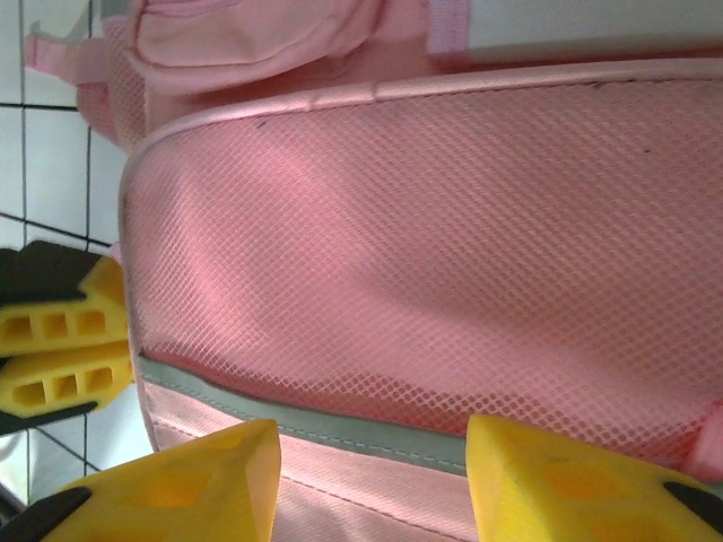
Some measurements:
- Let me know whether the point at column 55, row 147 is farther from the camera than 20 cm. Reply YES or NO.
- YES
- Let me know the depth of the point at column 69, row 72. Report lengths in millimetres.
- 345 mm
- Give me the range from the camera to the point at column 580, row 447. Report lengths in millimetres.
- 73 mm
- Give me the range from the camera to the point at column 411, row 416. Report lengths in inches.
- 5.1 in
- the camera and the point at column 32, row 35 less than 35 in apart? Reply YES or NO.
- YES
